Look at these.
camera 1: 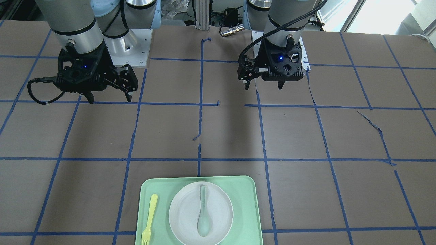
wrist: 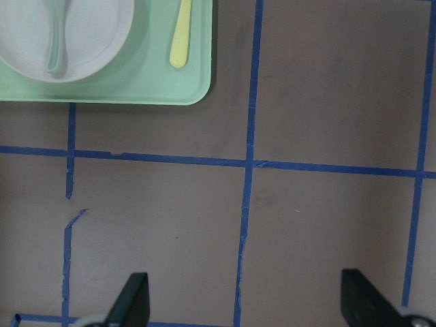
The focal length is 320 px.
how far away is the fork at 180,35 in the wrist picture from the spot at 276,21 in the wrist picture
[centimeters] ~12.9 cm.
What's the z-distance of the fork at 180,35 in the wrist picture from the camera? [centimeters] ~41.7 cm.
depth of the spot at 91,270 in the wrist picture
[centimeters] ~44.2 cm.
